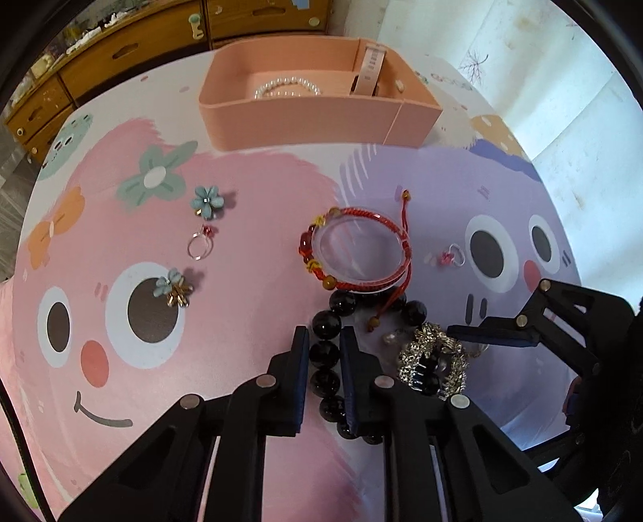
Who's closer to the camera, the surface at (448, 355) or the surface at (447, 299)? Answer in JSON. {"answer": "surface at (448, 355)"}
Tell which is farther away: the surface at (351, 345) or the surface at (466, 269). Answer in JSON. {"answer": "surface at (466, 269)"}
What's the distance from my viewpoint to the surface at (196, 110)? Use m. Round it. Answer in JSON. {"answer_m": 0.18}
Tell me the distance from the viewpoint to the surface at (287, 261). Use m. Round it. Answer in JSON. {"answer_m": 0.15}
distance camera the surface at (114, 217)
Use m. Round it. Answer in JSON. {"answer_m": 0.14}
